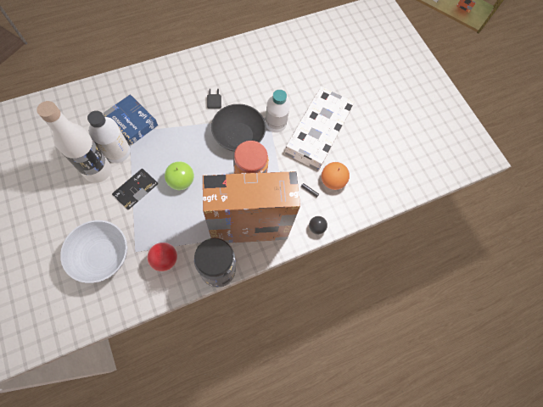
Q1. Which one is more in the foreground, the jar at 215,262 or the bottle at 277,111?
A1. the jar

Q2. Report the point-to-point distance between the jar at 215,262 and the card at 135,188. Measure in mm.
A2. 290 mm

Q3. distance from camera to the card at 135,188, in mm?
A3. 825 mm

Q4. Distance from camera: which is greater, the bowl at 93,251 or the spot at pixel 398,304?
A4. the spot at pixel 398,304

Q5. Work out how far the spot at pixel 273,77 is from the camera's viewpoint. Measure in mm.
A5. 955 mm

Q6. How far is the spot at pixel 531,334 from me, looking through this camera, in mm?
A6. 1487 mm

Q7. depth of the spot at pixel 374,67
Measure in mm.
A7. 988 mm

